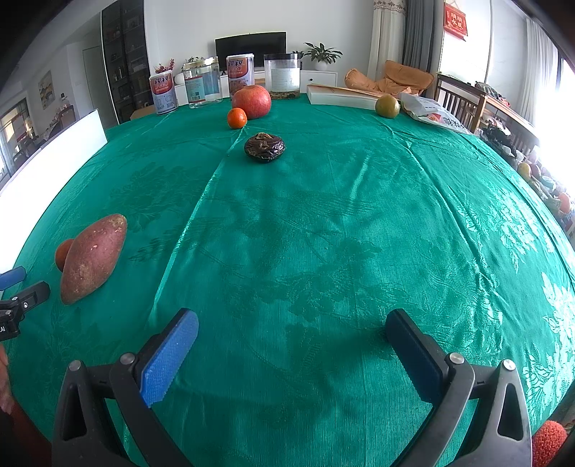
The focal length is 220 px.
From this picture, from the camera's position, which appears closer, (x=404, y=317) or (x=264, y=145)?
(x=404, y=317)

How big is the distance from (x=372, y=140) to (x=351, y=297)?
0.243m

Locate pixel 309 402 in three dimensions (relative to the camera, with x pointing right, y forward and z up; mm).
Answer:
(9, 85, -73)

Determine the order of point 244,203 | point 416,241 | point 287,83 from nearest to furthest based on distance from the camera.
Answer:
point 416,241 → point 244,203 → point 287,83

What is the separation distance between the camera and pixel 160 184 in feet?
0.664

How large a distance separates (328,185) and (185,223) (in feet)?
0.414

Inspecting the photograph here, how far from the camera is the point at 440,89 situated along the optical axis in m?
1.392

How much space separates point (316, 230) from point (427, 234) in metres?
0.092

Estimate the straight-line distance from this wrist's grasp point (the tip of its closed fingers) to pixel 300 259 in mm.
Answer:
31

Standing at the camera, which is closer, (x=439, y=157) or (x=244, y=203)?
(x=244, y=203)

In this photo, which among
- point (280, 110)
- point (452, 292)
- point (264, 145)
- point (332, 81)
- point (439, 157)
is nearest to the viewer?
point (452, 292)

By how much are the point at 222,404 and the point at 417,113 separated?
0.550m

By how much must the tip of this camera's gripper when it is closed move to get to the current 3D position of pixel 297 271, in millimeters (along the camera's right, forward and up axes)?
(3, 5, 22)

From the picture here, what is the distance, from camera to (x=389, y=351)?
0.326ft

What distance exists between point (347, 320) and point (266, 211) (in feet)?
0.328

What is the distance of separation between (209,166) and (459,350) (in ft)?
0.895

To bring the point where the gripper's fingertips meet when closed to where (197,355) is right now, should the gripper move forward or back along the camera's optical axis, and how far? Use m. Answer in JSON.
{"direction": "back", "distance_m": 0.031}

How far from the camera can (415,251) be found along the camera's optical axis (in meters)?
0.143

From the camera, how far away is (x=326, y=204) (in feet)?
0.575

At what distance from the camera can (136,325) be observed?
0.345ft

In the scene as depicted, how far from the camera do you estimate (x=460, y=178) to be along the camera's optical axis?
0.734ft

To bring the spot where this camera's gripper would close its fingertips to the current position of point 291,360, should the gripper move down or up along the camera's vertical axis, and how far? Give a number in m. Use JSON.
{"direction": "down", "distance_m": 0.019}

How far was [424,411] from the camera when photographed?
7.4cm

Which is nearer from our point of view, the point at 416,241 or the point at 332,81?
the point at 416,241

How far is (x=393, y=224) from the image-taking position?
161mm

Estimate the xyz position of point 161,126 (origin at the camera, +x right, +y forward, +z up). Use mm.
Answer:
(-271, 355, 252)

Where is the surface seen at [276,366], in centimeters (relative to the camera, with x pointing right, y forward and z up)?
(-0.7, 9.7, -5.9)
